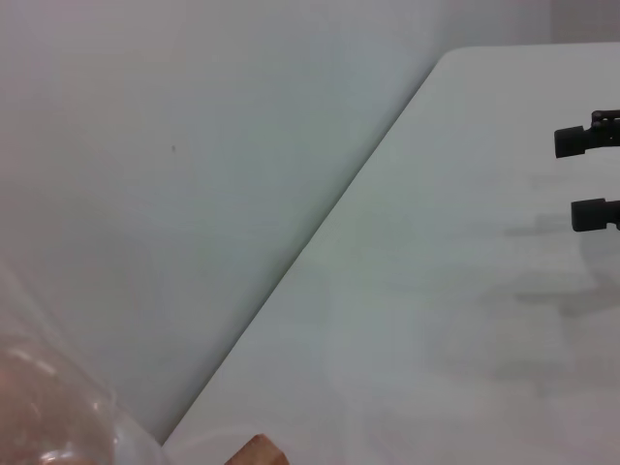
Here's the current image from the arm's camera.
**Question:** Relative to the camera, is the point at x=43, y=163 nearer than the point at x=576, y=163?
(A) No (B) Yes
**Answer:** (B) Yes

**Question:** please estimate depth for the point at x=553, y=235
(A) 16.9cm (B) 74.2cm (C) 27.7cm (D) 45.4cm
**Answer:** (D) 45.4cm

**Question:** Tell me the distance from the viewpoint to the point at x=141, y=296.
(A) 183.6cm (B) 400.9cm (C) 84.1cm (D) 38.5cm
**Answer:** (D) 38.5cm

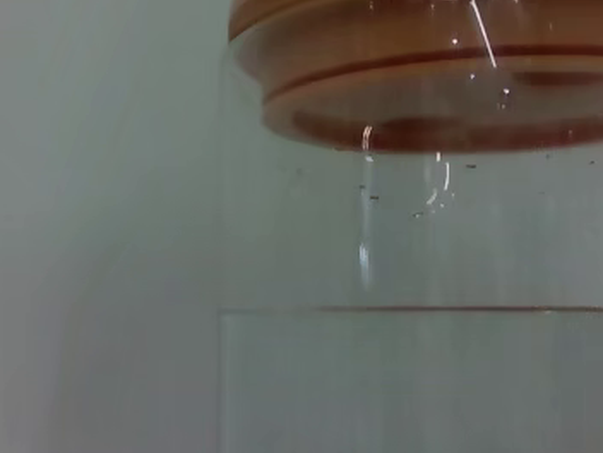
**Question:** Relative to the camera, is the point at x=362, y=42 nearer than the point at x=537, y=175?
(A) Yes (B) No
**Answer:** (A) Yes

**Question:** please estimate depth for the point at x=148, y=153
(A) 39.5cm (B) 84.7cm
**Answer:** (A) 39.5cm

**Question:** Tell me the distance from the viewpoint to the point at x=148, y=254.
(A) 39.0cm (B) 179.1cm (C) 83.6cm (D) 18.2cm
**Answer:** (A) 39.0cm

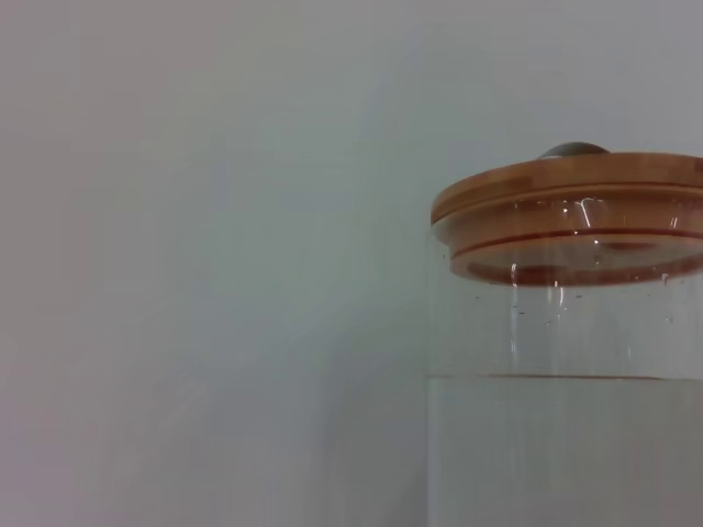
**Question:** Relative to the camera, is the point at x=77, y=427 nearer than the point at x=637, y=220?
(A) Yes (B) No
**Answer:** (B) No

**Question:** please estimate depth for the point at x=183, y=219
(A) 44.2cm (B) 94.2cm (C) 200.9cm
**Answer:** (A) 44.2cm

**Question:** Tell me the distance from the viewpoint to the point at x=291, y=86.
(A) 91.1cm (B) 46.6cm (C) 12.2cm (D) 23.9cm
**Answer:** (B) 46.6cm

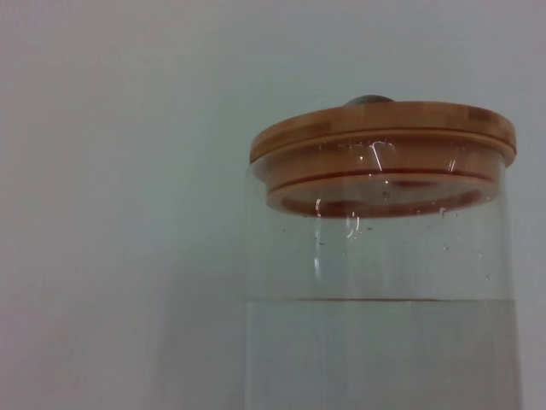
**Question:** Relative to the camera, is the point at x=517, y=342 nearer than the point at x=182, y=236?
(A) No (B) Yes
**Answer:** (A) No

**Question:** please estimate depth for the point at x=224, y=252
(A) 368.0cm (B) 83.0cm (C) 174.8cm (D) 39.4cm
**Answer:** (D) 39.4cm

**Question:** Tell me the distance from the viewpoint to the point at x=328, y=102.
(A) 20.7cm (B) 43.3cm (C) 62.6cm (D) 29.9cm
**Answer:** (B) 43.3cm

